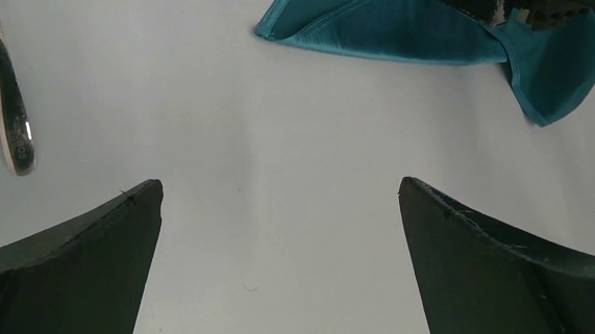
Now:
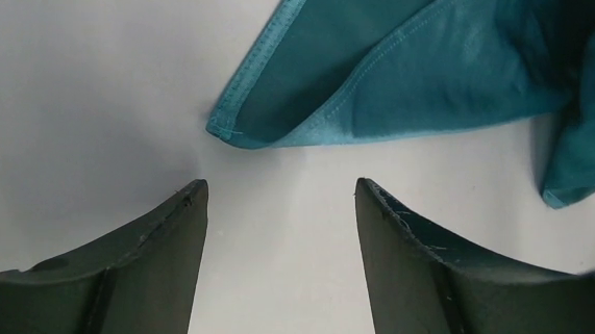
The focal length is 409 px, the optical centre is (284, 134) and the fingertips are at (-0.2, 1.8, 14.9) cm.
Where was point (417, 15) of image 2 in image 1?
out of view
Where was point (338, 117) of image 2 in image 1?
[329, 33]
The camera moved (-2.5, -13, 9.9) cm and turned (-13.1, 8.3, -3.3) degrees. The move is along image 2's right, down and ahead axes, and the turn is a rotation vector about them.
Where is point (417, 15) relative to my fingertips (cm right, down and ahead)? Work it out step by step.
Same point in image 1: out of view, so can't triangulate
Estimated depth ≈ 20.0 cm
Right of the camera = (x - centre x) · depth / focal length = (417 - 284) · 20.0 / 409 = 6.5 cm
Down from the camera = (y - centre y) · depth / focal length = (15 - 134) · 20.0 / 409 = -5.8 cm
From the fingertips = (right, down, depth) - fingertips = (6.5, -5.8, 20.0) - (-0.2, 1.8, 14.9) = (6.7, -7.6, 5.1) cm
Between the fingers? no
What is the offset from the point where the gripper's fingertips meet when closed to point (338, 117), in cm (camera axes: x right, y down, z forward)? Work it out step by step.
Same point in image 1: (329, 33)
Lens distortion: small
With the camera's turn undone = (329, 33) rotated by (13.1, -8.3, 3.3) degrees = (280, -72)
Shift in y = -72 - 117 = -189 px
Pixels from centre = -72 - 134 = -206 px
Depth = (focal length · move down - pixels from centre · move ahead) / shift = (409 · (-13) - (-206) · 9.9) / (-189) = (-5317 - (-2039.4)) / (-189) = -3277.6 / (-189) = 17.3 cm
Right of the camera = (x - centre x) · depth / focal length = (338 - 284) · 17.3 / 409 = 2.3 cm
Down from the camera = (y - centre y) · depth / focal length = (117 - 134) · 17.3 / 409 = -0.7 cm
From the fingertips = (right, down, depth) - fingertips = (2.3, -0.7, 17.3) - (-0.2, 1.8, 14.9) = (2.5, -2.5, 2.4) cm
Between the fingers? no
